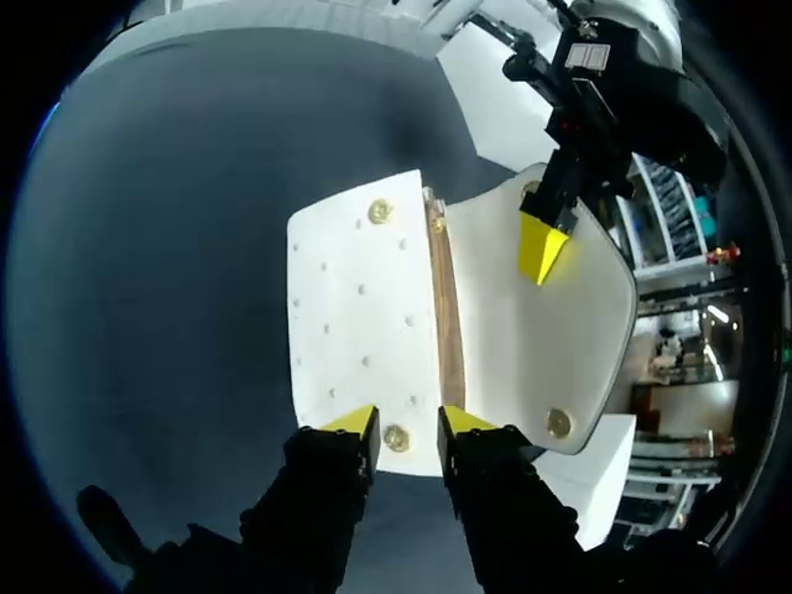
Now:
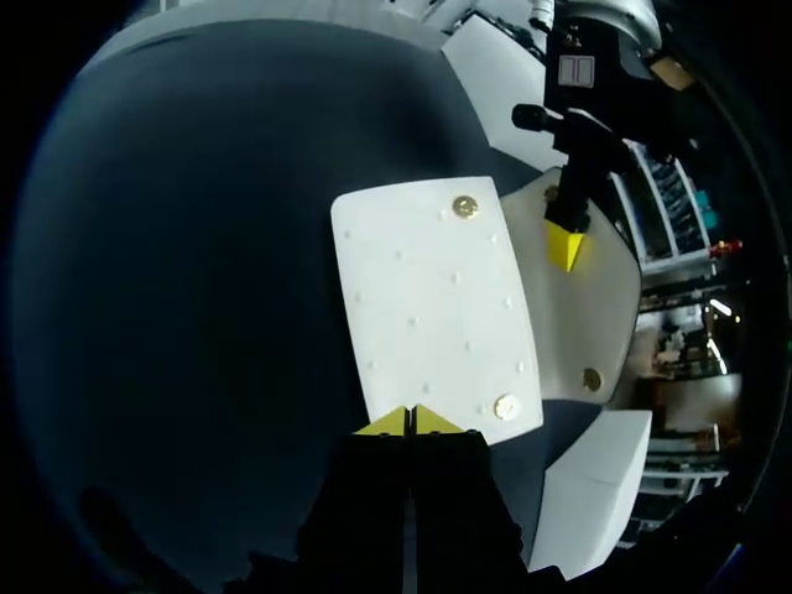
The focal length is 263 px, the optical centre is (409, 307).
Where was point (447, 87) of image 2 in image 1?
[439, 96]
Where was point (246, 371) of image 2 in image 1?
[240, 362]
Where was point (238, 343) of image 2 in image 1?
[233, 337]
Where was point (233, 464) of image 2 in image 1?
[225, 444]
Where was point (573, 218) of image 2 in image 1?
moved
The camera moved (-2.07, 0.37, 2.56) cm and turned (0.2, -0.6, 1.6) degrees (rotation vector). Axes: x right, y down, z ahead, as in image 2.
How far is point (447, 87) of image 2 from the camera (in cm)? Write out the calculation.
Same point in image 1: (439, 96)
Lens distortion: too large to triangulate
Depth ≈ 36.6 cm
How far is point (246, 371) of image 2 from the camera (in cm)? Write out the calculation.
Same point in image 1: (240, 362)
Lens distortion: too large to triangulate
Depth ≈ 16.9 cm
